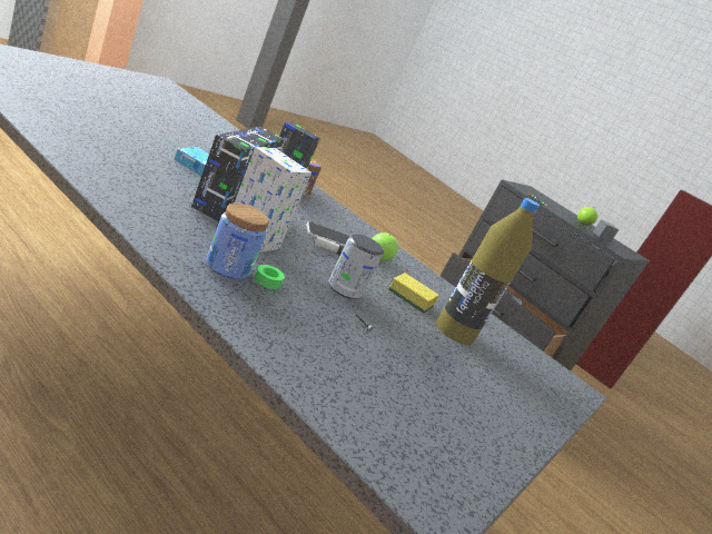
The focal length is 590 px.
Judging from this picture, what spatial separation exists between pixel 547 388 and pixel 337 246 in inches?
20.92

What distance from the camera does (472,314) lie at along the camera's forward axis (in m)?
1.168

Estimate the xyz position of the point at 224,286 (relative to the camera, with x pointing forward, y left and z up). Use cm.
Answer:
(100.1, 22.3, -3.3)

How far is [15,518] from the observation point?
1.156 meters

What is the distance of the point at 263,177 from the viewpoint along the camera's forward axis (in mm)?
1140

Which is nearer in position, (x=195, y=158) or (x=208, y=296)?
(x=208, y=296)

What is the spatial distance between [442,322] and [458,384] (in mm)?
185

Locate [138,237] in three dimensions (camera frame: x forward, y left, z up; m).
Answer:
(1.022, 0.375, 0.051)

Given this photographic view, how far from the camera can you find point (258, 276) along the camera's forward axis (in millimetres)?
1059

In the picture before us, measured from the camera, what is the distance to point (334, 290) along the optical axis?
1.161m

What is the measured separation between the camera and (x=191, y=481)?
1408 millimetres

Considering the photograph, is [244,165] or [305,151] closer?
[244,165]

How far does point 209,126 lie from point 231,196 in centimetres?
63.6

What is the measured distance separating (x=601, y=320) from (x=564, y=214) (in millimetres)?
410

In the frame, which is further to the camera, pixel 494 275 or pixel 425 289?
pixel 425 289

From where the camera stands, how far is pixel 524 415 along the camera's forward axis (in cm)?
105.2

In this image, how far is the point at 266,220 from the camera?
3.352 feet
